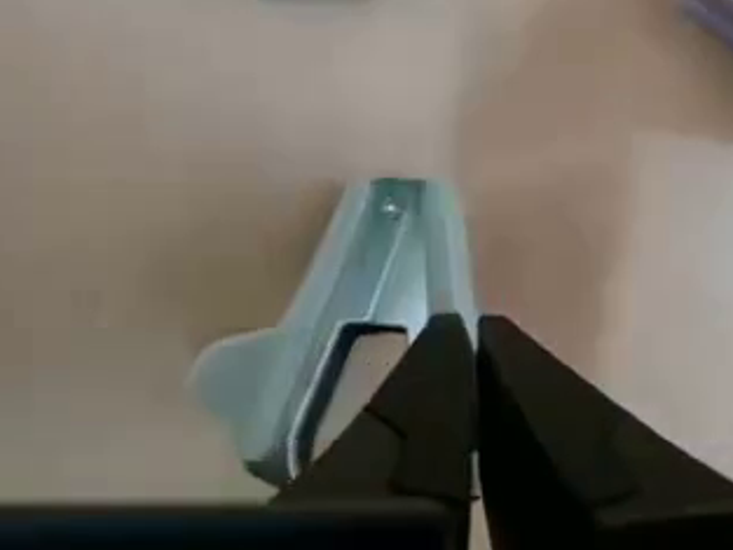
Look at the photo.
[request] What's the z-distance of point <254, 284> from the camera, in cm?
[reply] 13.6 cm.
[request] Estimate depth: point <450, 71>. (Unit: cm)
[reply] 14.0 cm.
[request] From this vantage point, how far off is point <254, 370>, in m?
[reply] 0.127 m.
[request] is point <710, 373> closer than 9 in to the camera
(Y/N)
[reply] Y.
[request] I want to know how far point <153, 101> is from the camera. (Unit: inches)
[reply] 4.8 in.
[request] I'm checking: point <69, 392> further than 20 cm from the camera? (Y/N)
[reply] N.
